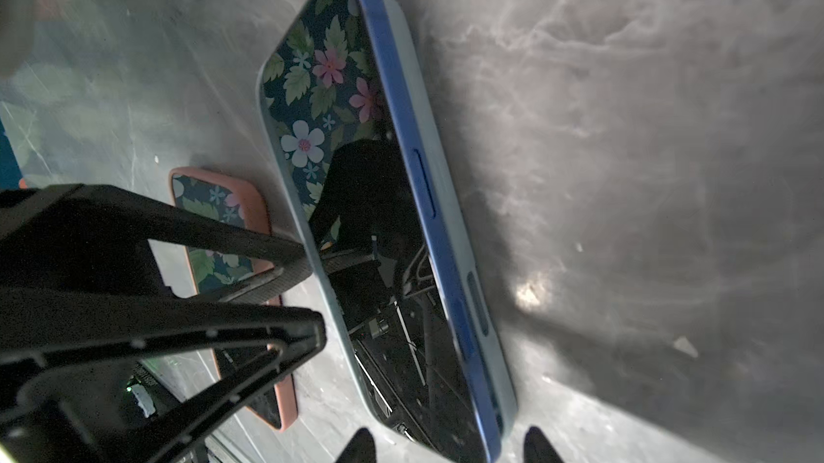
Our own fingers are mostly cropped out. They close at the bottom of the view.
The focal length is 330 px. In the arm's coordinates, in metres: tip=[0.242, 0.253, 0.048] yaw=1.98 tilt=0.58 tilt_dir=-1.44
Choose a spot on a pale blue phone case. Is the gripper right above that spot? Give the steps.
Pale blue phone case: at (454, 211)
Spot straight below the gripper: (463, 413)
Offset right in the picture ≈ -0.012 m
Offset up in the picture ≈ 0.058 m
Picture right, in the arm's axes = (cos(yaw), sin(yaw)) = (cos(1.98), sin(1.98)) = (-0.398, 0.917)
Picture up, in the arm's axes = (-sin(yaw), cos(yaw)) = (-0.917, -0.398)
Move = offset right × picture right + offset up × picture up = -0.012 × (-0.398, 0.917) + 0.058 × (-0.917, -0.398) = (-0.048, -0.034) m
New position = tip + move = (0.242, 0.253) + (-0.048, -0.034) = (0.194, 0.219) m
Length of the move = √((-0.048)² + (-0.034)²) = 0.059 m
Lined up (within 0.02 m)? 0.059 ≥ 0.02, so no
